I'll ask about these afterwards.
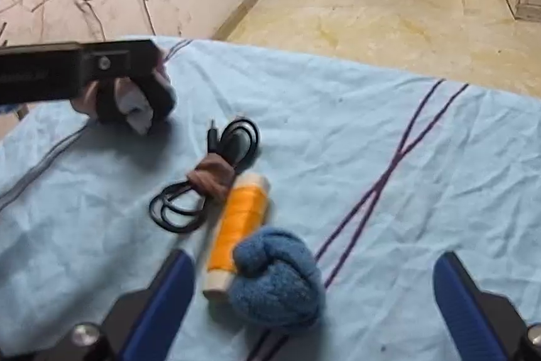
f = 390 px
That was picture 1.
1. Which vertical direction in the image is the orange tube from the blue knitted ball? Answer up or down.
Up
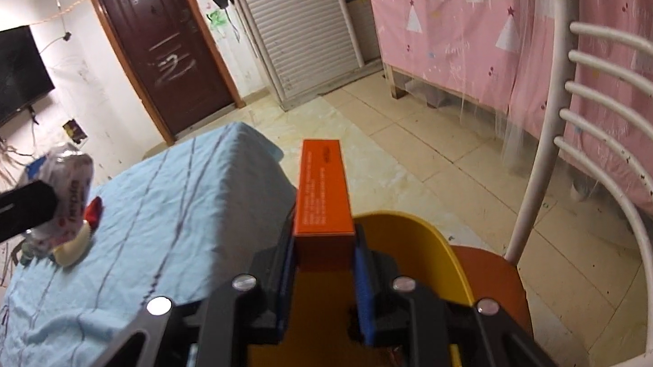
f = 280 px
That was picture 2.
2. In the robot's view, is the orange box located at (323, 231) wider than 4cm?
No
